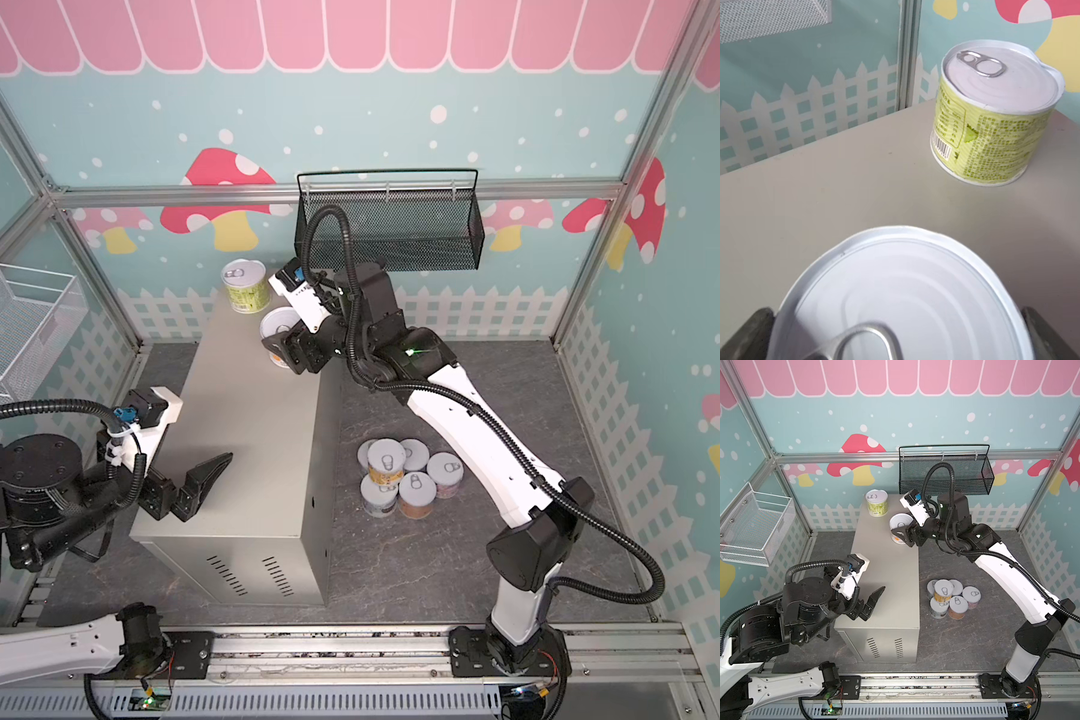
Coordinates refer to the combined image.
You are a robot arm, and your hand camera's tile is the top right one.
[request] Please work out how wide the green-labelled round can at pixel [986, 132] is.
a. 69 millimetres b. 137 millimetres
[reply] a. 69 millimetres
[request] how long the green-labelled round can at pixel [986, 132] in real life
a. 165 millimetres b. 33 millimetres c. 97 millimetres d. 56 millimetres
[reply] c. 97 millimetres
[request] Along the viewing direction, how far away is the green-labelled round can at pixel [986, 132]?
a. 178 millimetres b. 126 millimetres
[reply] a. 178 millimetres
